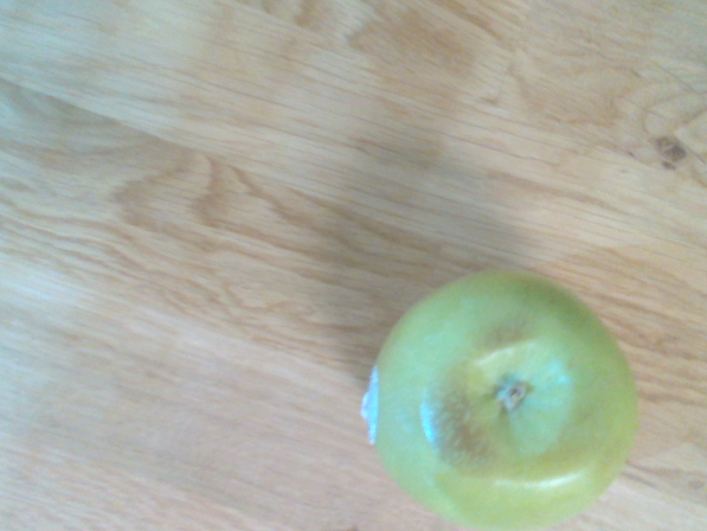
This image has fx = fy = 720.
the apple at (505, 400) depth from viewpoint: 171mm
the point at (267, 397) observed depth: 242mm
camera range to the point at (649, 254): 257mm
